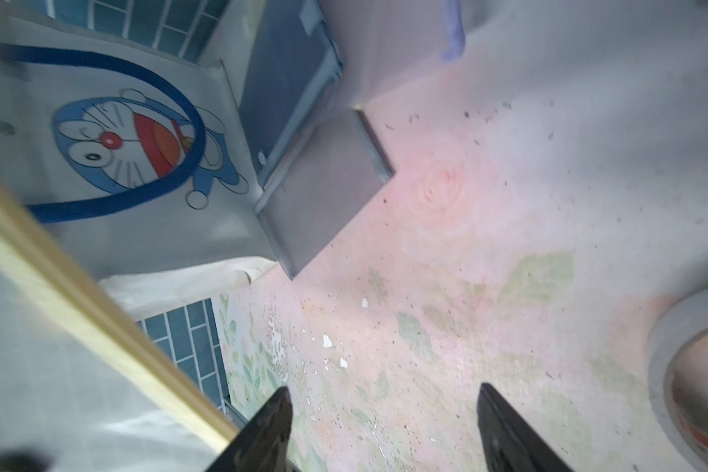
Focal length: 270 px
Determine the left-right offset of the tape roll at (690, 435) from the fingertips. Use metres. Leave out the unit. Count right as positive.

+0.145

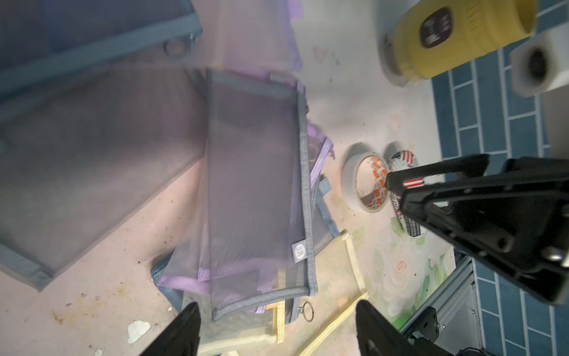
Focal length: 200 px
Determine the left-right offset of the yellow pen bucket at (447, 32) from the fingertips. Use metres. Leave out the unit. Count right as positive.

+0.232

